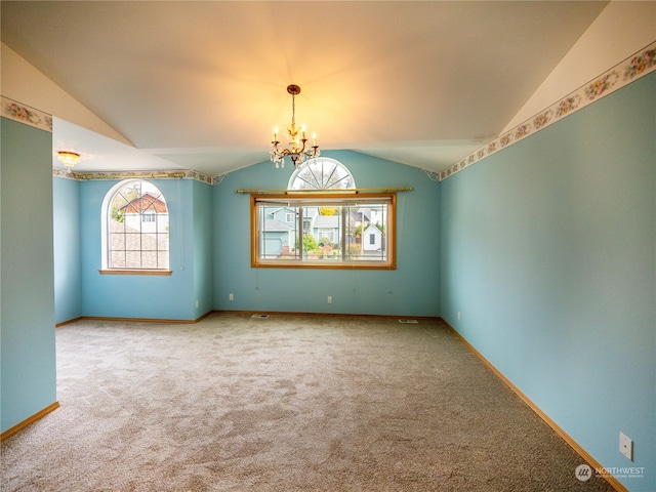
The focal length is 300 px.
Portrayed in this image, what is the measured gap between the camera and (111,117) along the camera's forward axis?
2.80 meters

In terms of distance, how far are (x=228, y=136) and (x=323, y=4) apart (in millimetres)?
1792

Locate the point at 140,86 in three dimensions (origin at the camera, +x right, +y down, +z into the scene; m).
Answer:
(-1.52, -1.30, 2.44)

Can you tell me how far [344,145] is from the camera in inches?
132

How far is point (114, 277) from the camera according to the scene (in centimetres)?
475

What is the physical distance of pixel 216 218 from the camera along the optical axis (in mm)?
5168

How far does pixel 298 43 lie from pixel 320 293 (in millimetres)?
3728

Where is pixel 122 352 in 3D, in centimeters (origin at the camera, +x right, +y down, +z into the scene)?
(-242, 125, 353)

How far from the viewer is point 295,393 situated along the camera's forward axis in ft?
8.57

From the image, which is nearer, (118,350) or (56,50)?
(56,50)

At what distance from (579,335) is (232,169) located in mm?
4857

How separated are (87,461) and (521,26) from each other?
147 inches

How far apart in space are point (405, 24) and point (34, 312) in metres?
3.30

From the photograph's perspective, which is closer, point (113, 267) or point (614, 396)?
point (614, 396)

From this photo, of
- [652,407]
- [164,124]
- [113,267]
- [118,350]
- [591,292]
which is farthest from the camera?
[113,267]

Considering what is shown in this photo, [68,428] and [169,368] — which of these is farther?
[169,368]

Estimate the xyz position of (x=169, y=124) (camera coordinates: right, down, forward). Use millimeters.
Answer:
(-1563, -1199, 2953)

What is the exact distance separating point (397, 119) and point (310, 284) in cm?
305

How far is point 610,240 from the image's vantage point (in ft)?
5.47

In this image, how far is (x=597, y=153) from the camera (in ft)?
5.81

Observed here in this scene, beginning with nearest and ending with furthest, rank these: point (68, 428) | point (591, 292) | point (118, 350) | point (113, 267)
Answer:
point (591, 292), point (68, 428), point (118, 350), point (113, 267)

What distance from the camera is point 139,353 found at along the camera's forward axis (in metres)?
3.50

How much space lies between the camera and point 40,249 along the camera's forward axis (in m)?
2.29
